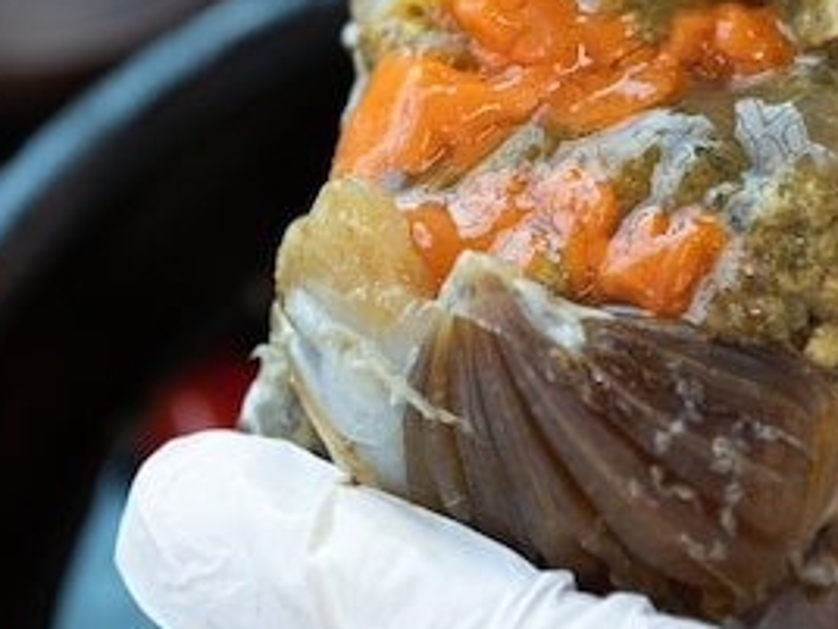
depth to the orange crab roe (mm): 442
